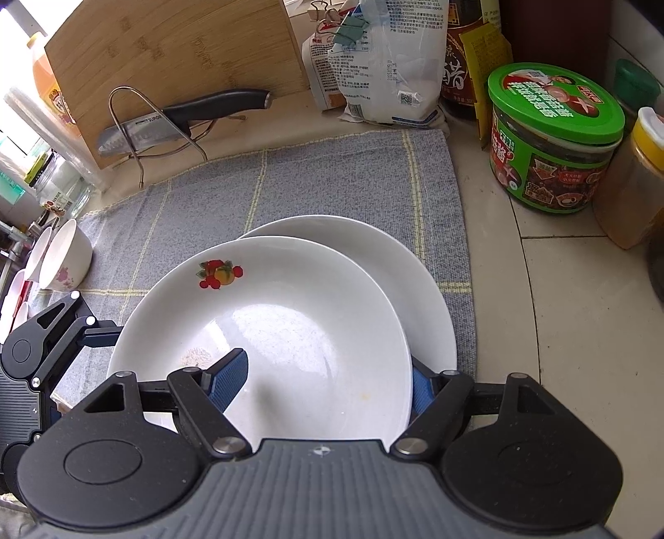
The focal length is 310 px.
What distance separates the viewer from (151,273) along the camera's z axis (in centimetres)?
29.1

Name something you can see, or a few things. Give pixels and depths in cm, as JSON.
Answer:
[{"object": "bamboo cutting board", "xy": [174, 54], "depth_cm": 23.3}, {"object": "grey checked cloth", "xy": [332, 183], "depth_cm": 25.4}, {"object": "plain white plate", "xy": [399, 265], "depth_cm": 15.7}, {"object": "black-handled knife", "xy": [183, 116], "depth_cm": 27.3}, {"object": "tiled counter", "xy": [560, 311], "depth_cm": 15.2}]

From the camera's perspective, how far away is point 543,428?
0.171ft

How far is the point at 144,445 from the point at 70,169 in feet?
2.110

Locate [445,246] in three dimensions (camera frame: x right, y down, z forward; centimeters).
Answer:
(8.3, -2.5, 19.4)

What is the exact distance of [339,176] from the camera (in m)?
0.255

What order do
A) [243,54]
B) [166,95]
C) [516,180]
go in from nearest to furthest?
[516,180], [243,54], [166,95]

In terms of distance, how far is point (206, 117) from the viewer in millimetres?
272

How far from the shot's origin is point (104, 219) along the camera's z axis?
39.2 cm

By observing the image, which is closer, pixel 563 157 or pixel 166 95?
pixel 563 157

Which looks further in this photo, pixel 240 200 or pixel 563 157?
pixel 240 200

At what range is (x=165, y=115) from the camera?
0.275 meters

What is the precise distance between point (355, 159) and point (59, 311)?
27.3 centimetres

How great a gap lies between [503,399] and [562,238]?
0.169 metres

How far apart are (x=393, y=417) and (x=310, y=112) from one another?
0.328 m

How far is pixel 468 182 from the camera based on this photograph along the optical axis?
0.697 feet

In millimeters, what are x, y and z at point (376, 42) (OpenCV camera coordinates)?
(45, -198, 194)

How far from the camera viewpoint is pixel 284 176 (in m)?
0.277
